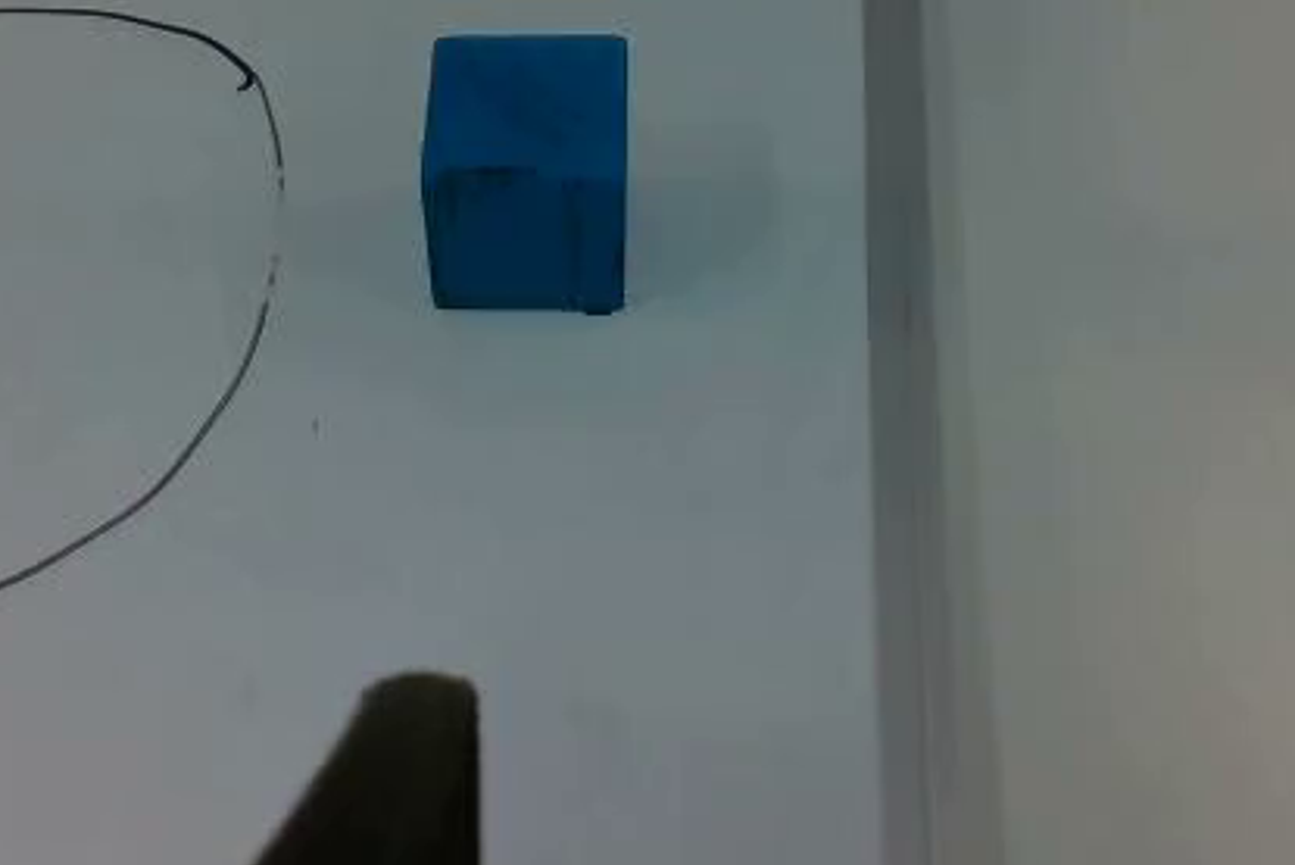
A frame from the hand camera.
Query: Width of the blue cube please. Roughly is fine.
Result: 5 cm
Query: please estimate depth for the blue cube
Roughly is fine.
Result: 45 cm
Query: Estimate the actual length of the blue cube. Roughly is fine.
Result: 7 cm
